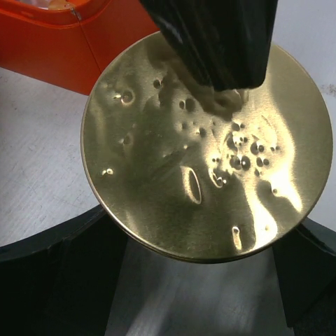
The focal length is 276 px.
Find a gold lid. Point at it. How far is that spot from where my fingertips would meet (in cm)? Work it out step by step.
Where the fingertips would meet: at (199, 203), depth ≈ 14.9 cm
Gold lid: at (196, 140), depth ≈ 8.6 cm
Forward = object depth - fingertip depth = 8.6 - 14.9 = -6.3 cm
Right of the fingertips ≈ 0.1 cm
Down from the fingertips ≈ -2.7 cm
Straight-line distance = √(forward² + right² + down²) = √((-6.3)² + 0.1² + (-2.7)²) = 6.9 cm
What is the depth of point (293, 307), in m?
0.103
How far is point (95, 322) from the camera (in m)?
0.104
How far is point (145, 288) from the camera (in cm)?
13.4
